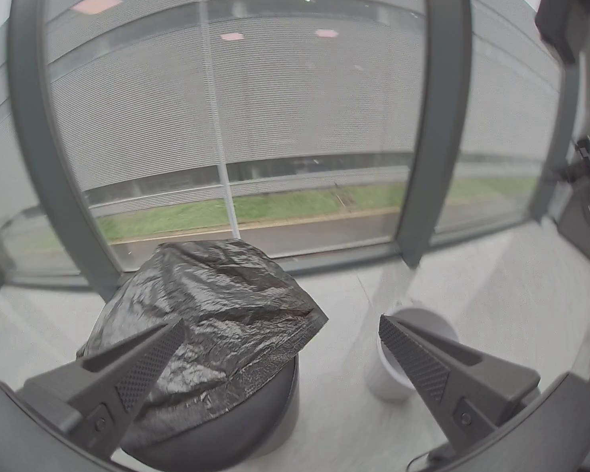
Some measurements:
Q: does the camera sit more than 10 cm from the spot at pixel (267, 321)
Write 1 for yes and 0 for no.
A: 1
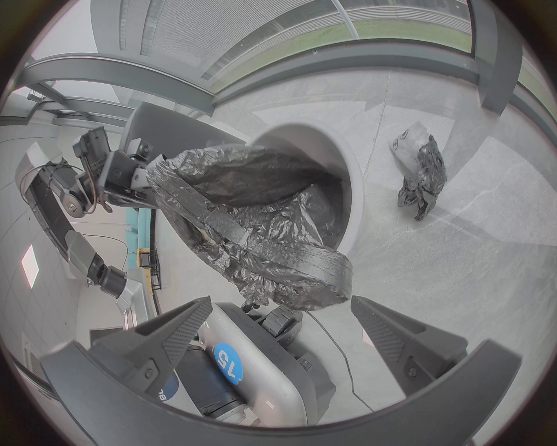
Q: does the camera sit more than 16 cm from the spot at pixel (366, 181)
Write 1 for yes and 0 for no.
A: 1
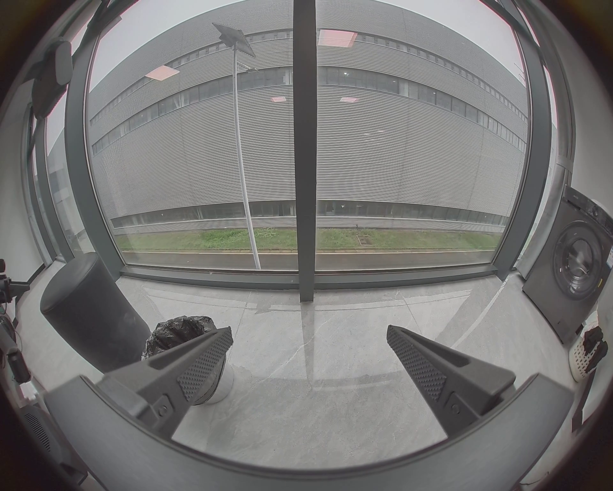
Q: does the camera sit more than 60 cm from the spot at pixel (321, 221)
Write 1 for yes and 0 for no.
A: 1
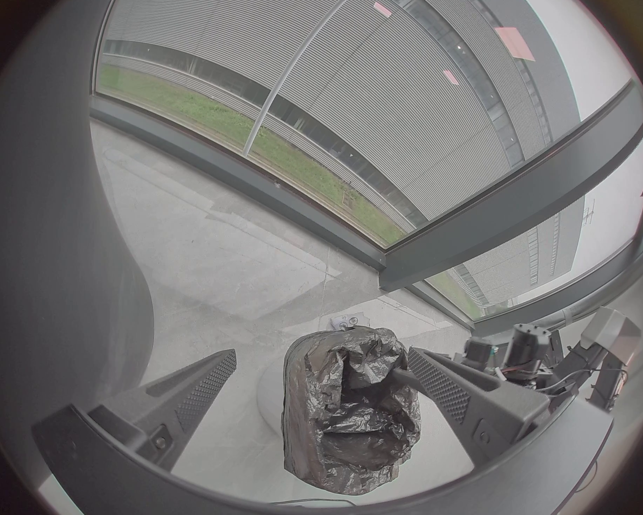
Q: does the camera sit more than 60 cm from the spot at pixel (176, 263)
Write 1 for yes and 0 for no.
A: 0
